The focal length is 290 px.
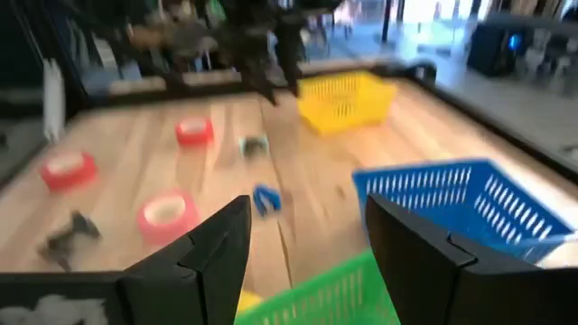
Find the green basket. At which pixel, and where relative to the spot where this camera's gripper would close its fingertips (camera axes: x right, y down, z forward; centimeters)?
(327, 291), offset (1.6, 7.0, 9.1)

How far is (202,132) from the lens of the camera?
0.472 m

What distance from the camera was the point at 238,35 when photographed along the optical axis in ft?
0.953

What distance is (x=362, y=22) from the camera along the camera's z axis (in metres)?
3.980

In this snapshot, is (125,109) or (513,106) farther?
(513,106)

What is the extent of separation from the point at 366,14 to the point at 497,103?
87.34 inches

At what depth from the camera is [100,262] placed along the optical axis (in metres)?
0.292

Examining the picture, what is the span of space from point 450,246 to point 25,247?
16.03 inches

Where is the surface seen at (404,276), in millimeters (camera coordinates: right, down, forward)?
(34, 34, 86)

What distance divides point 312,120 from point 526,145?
30.7 centimetres

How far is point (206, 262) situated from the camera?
0.063 meters

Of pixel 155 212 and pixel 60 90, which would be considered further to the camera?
pixel 60 90

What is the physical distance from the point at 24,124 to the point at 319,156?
596mm

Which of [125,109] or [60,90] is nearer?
[60,90]

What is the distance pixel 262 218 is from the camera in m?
0.333

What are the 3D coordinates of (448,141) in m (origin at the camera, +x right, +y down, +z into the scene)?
(0.247, -0.031, 0.451)

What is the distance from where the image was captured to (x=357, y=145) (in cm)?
45.1

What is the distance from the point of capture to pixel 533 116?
2210mm
